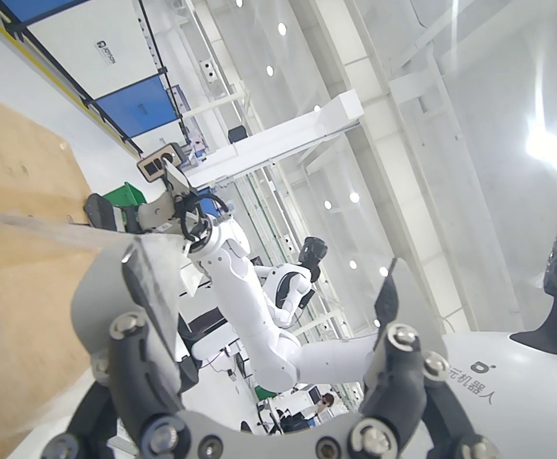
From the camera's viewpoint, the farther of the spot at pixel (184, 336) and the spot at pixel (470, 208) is the spot at pixel (470, 208).
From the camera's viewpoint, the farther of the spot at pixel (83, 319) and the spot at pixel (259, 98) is the spot at pixel (259, 98).
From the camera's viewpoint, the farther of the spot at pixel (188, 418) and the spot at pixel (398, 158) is the spot at pixel (398, 158).
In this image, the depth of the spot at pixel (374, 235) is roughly 6.6 m.
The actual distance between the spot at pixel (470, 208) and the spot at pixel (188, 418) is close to 6.2 m.
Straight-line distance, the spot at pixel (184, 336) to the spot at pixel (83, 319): 2.1 m.
